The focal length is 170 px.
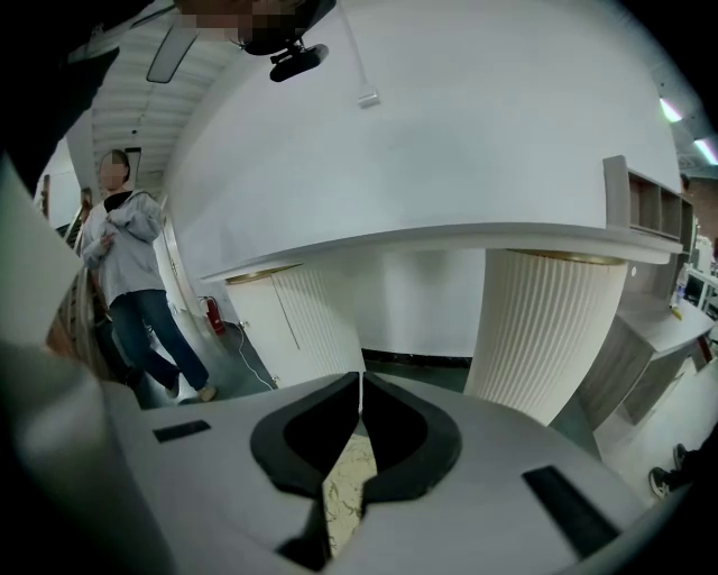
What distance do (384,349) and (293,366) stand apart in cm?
57.8

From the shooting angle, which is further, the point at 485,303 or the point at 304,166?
the point at 304,166

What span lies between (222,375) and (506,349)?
5.608 ft

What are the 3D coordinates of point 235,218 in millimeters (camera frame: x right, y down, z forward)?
(-907, -508, 1027)

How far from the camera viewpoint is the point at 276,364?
48.4 centimetres

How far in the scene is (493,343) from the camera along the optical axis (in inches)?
11.56

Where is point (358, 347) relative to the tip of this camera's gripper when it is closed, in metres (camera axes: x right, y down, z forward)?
(0.006, 0.183, 0.537)

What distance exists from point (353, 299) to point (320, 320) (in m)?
0.412

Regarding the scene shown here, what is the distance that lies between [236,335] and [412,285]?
179.7cm

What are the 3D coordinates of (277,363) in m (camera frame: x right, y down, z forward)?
(-0.257, 0.240, 0.481)

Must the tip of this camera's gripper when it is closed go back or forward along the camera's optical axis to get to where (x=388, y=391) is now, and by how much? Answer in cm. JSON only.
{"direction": "back", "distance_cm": 3.1}

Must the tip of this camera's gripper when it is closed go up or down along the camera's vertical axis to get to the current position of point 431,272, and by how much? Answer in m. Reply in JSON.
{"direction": "up", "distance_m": 0.117}

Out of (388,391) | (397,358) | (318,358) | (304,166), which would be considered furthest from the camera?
(397,358)

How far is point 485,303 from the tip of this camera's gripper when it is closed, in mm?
354

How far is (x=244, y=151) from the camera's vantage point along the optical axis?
2.602 ft

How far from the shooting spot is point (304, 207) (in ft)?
2.589

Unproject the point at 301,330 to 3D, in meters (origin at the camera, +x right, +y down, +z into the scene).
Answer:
(-0.158, 0.119, 0.444)

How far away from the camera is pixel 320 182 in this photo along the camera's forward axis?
71.0 centimetres

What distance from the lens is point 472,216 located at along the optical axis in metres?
0.534

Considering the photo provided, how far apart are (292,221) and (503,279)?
3.047ft

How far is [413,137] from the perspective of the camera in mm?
502

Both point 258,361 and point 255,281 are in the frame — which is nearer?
point 255,281

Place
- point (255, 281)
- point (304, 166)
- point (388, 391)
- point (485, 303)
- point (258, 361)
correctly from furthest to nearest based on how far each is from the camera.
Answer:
point (258, 361) > point (304, 166) > point (255, 281) > point (485, 303) > point (388, 391)

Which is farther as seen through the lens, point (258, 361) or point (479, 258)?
point (258, 361)

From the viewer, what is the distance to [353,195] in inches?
26.79

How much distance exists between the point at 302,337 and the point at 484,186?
2.609 ft

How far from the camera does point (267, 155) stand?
0.750 metres
